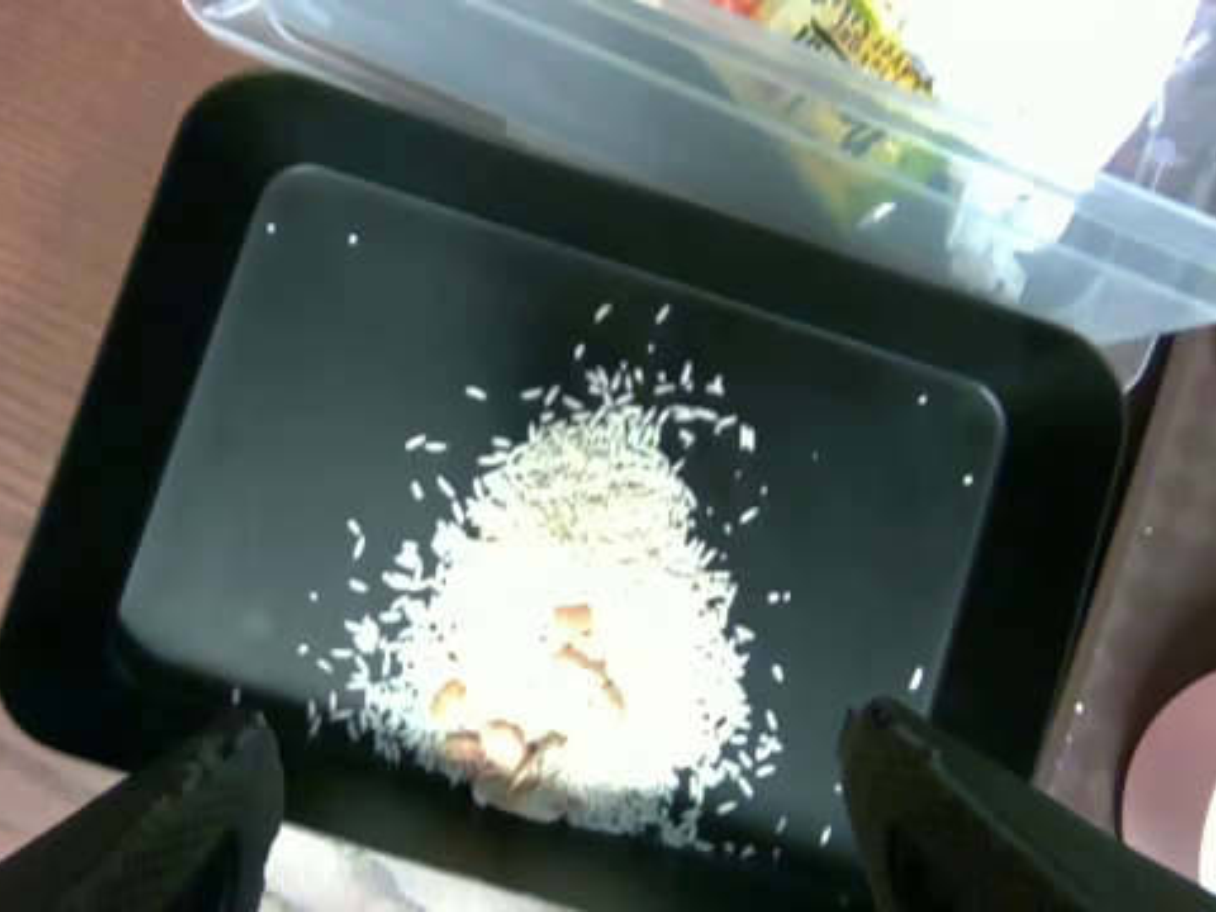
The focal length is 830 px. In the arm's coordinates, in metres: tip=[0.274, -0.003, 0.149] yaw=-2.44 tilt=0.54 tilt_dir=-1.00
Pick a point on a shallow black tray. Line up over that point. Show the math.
Shallow black tray: pixel (110, 700)
Spot straight below the gripper: (510, 610)
Error right in the image ≈ -0.114 m
Error up in the image ≈ -0.025 m
Image right, in the arm's axes = (cos(yaw), sin(yaw)) = (cos(-2.44), sin(-2.44)) = (-0.764, -0.645)
Image up, in the arm's axes = (-sin(yaw), cos(yaw)) = (0.645, -0.764)
Move = error right × image right + error up × image up = -0.114 × (-0.764, -0.645) + (-0.025) × (0.645, -0.764) = (0.071, 0.093) m
New position = tip + move = (0.274, -0.003) + (0.071, 0.093) = (0.345, 0.090) m
Length of the move = √(0.071² + 0.093²) = 0.117 m
Already lined up (within 0.02 m)? 0.117 ≥ 0.02, so no
